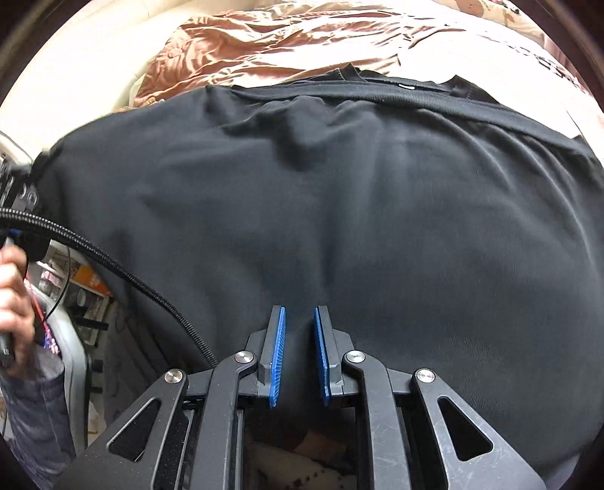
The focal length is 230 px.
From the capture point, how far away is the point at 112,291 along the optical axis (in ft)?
0.415

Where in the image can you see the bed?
(234,52)

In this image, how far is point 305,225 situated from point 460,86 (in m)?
0.272

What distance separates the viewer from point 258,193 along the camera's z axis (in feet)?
0.494

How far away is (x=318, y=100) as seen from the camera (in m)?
0.189

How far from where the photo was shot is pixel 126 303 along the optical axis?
0.413ft

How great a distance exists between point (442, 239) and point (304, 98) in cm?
17.2

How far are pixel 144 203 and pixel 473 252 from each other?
222mm

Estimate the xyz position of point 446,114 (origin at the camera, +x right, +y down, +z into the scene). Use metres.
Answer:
(0.133, -0.129, 0.160)

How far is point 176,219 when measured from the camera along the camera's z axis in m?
0.147

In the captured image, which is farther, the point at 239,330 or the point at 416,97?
the point at 416,97

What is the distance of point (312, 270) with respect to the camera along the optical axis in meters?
0.129

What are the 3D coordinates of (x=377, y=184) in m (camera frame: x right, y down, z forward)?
(0.049, -0.045, 0.142)

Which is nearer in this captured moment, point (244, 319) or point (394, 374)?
point (394, 374)

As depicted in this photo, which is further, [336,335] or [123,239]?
[123,239]

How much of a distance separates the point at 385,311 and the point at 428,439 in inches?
2.88

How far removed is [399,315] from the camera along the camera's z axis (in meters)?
0.111

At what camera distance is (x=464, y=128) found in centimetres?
15.3
